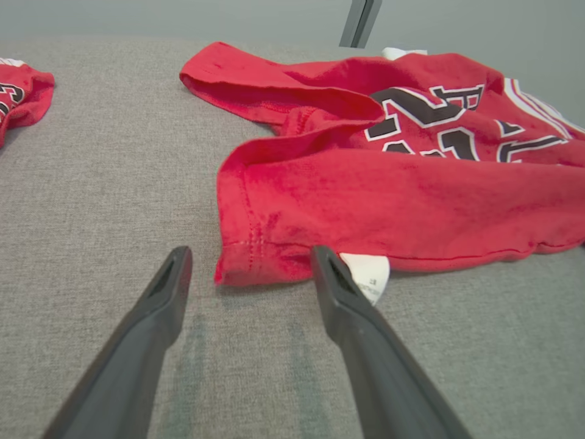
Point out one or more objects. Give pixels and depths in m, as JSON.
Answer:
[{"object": "jersey", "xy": [417, 183], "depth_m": 0.168}, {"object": "care label", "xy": [371, 275], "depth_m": 0.136}]

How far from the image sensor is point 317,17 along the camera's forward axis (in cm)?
58.2

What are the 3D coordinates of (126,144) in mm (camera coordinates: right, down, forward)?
(-112, -50, 190)

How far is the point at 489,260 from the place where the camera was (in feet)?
0.620

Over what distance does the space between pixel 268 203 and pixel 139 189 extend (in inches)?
3.49

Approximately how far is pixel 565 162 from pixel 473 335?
18.1 cm

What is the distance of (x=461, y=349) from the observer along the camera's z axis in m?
0.163

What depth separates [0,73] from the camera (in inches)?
7.22

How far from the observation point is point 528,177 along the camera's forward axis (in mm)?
198

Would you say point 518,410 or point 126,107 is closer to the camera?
point 518,410

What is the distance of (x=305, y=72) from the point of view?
0.257 m

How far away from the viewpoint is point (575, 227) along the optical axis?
0.701ft

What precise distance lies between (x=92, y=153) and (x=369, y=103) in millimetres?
185

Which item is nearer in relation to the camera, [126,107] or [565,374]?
[565,374]

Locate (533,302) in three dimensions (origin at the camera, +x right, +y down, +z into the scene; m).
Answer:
(0.139, 0.048, 0.187)

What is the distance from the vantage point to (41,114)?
192mm

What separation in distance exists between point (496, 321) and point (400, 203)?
0.087m

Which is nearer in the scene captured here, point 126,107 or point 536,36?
point 126,107
